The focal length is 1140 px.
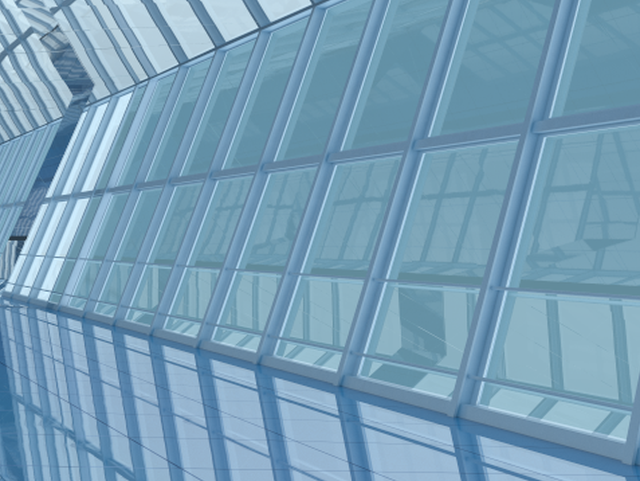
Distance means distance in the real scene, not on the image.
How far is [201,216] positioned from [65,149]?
6841 millimetres

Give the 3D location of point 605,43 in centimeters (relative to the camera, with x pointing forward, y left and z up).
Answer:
(4529, -1135, 764)

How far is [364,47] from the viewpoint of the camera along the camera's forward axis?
13.4m

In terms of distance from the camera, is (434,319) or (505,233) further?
(434,319)

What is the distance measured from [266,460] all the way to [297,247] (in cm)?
681

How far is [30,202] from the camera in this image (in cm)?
2361

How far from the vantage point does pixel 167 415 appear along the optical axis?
7821 millimetres

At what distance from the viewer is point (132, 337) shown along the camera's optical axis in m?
15.6

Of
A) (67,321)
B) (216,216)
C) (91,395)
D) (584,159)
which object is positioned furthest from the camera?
(584,159)

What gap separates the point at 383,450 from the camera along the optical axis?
709cm

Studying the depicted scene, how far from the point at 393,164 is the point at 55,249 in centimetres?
1664

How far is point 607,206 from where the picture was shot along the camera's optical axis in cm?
4415

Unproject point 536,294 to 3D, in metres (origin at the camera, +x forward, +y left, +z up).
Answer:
(41.35, -7.34, -1.64)

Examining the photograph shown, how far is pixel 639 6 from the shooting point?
1833 inches

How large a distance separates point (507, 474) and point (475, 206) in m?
33.4

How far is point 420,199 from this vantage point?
3771cm

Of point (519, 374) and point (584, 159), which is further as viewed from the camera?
point (584, 159)

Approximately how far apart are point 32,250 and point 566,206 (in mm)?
25099

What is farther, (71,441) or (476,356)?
(476,356)

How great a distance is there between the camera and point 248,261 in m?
33.1

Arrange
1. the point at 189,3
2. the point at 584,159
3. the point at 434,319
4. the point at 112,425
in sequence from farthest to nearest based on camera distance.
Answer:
the point at 584,159, the point at 434,319, the point at 189,3, the point at 112,425

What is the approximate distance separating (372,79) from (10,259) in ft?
58.4

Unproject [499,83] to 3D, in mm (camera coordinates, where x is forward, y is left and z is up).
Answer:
(41595, -6529, 5553)
